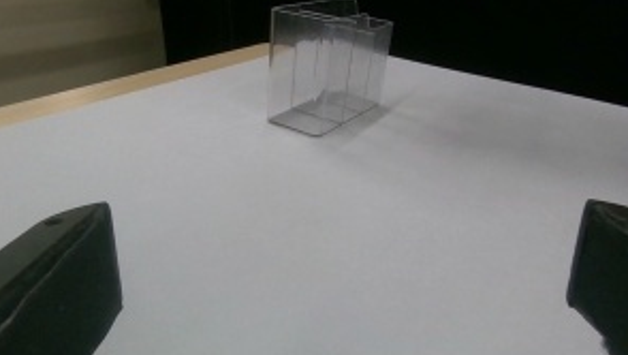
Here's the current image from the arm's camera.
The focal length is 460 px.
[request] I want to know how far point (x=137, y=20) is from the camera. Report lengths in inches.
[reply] ~68.5 in
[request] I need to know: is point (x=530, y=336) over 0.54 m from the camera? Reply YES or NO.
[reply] NO
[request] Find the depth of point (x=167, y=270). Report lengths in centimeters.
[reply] ~23.8 cm
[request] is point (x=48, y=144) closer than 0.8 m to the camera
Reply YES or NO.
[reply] YES
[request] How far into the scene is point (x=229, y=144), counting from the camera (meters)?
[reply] ~0.379 m
